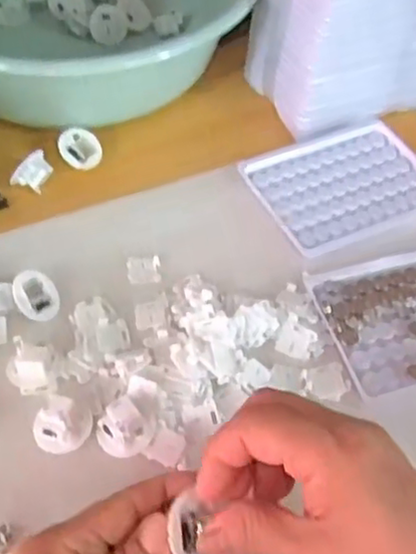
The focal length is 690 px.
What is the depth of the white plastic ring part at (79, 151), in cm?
51.4
